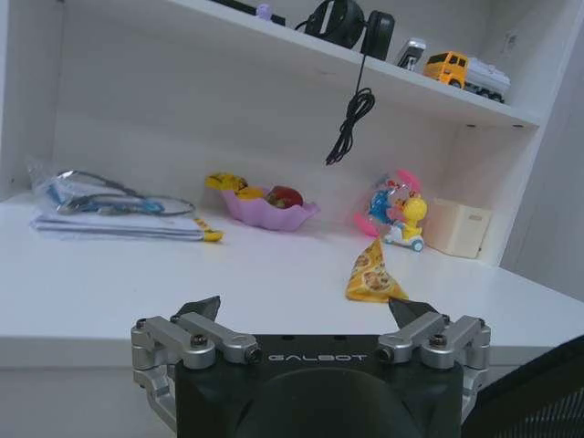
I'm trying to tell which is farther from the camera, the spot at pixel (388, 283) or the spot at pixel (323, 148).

The spot at pixel (323, 148)

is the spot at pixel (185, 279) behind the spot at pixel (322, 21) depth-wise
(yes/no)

No

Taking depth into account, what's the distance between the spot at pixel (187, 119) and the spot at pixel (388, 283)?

0.547 metres

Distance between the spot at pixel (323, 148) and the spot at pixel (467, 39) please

0.482 metres

